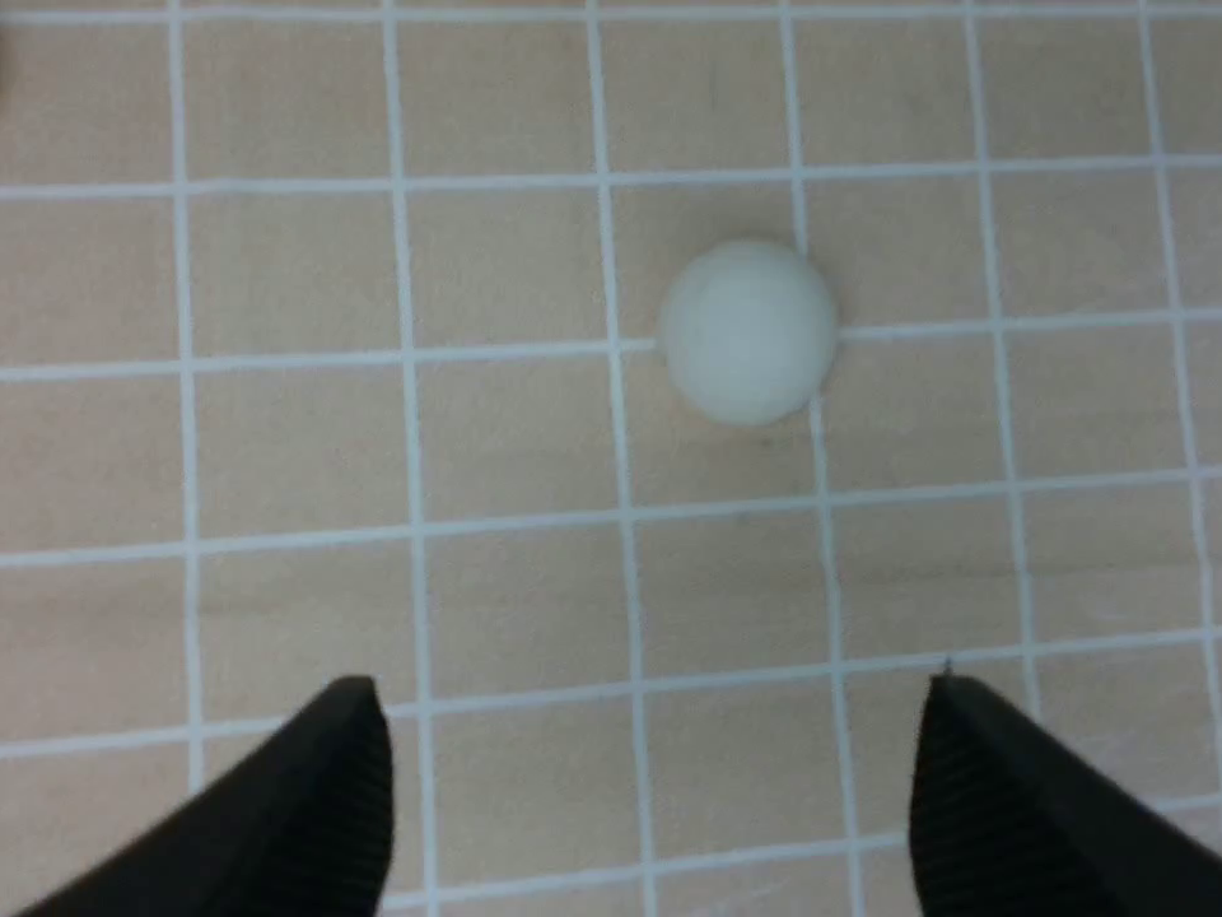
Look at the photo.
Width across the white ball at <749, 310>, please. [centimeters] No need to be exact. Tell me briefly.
About 4 centimetres.
